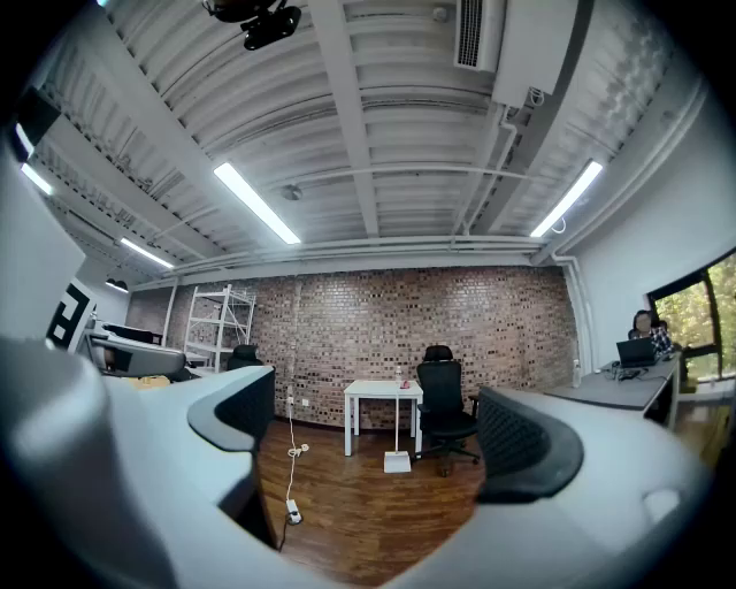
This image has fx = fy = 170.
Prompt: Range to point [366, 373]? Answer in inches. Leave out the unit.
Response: 85.4

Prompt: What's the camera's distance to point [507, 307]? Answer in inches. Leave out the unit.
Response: 85.9

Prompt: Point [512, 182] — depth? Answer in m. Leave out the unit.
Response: 1.383

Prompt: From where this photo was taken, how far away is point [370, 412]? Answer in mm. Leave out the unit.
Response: 1982

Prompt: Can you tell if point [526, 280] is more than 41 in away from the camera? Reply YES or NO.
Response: YES

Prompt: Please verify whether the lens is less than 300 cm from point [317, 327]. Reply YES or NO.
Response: YES

